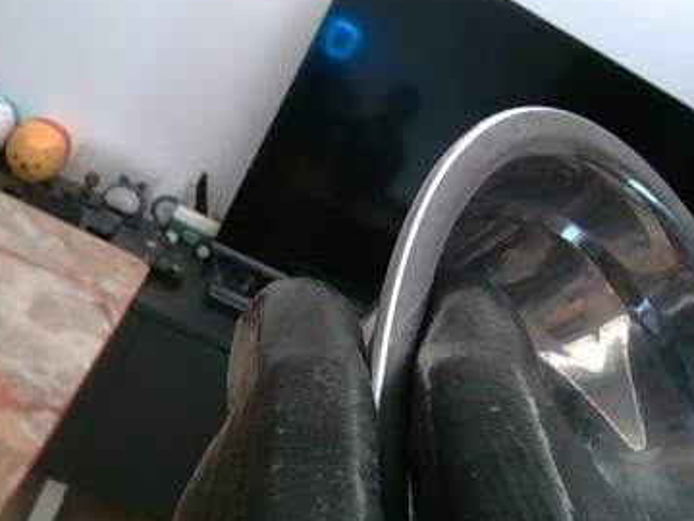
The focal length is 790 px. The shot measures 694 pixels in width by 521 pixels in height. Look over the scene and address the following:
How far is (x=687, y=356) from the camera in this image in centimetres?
19.7

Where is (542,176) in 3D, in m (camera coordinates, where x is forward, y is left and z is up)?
(0.158, -0.039, 0.016)

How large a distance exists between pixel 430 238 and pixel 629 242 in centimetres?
10.4

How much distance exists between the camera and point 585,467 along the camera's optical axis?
6.5 cm

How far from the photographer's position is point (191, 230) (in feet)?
4.695

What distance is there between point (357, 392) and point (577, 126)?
0.103m

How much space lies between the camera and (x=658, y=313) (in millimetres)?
195

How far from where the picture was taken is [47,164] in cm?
136.7

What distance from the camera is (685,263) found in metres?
0.191

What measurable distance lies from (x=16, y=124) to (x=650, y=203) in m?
1.397

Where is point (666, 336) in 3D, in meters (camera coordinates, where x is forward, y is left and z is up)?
(0.197, -0.079, -0.019)

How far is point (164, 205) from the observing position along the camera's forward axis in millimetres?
1455

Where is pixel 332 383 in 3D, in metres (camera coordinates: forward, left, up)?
(0.070, 0.001, -0.011)

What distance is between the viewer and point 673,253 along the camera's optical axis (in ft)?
0.621

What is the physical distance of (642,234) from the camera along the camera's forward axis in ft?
0.609

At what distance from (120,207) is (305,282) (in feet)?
4.614
